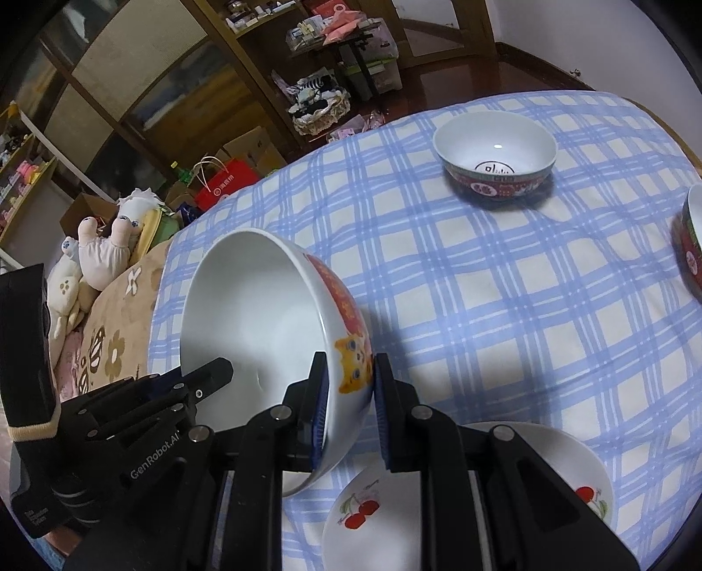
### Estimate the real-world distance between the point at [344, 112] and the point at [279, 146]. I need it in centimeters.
37.3 cm

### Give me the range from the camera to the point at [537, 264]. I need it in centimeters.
16.7 cm

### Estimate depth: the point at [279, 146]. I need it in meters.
1.175 m

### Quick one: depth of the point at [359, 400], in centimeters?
9.8 cm

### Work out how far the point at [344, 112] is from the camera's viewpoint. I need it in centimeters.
100.5 cm

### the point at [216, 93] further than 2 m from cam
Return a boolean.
False

